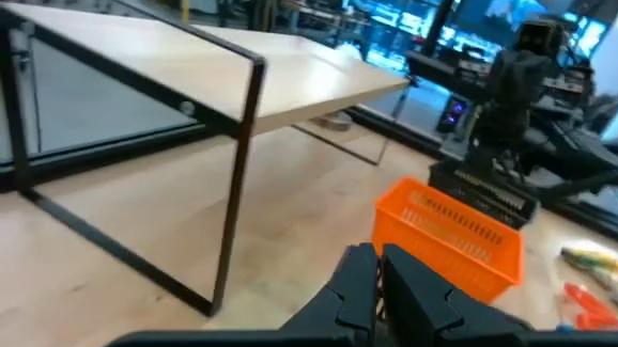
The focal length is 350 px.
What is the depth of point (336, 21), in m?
3.551
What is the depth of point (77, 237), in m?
0.270
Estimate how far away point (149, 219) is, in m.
0.313
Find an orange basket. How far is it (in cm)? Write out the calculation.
Position in the image: (452, 255)
Endpoints: (376, 207), (521, 274)
Apparent size = √((521 - 376)² + (274 - 207)²) = 160 px
Actual size ≈ 14.9 cm
Distance from the camera = focal length × actual size / apparent size = 350 × 14.9 / 160 = 32.6 cm
